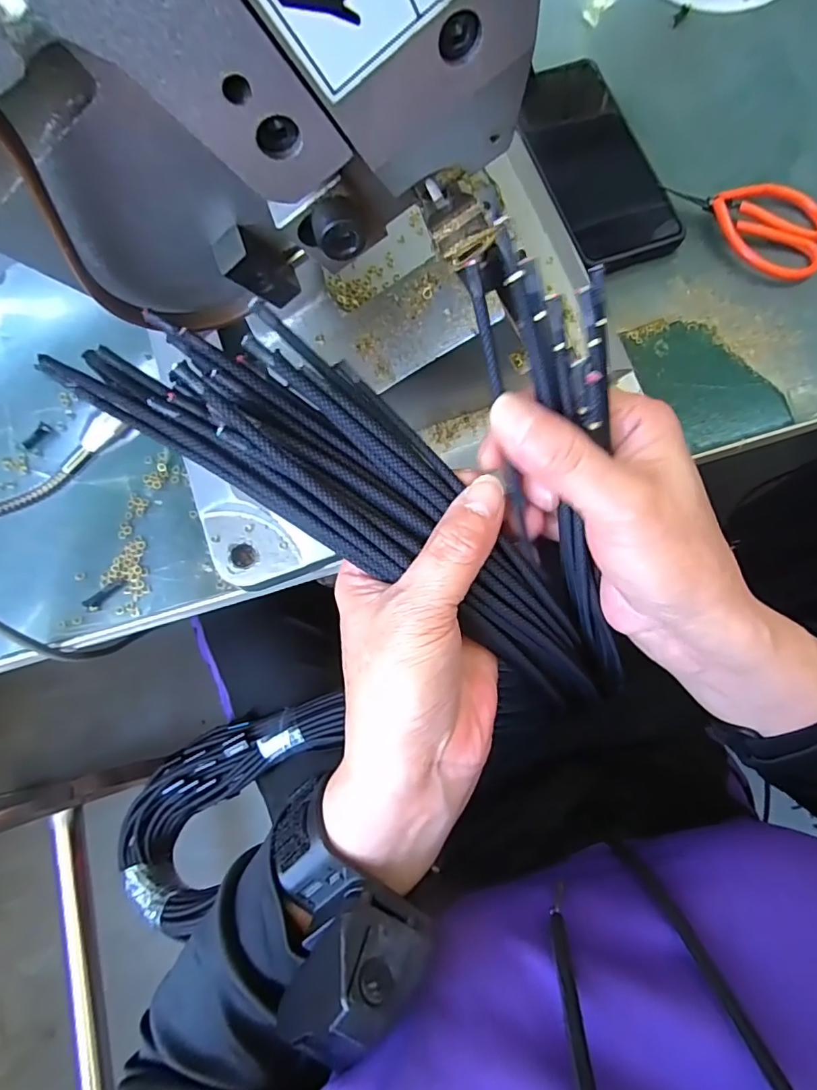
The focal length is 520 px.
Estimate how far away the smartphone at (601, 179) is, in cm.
36.0
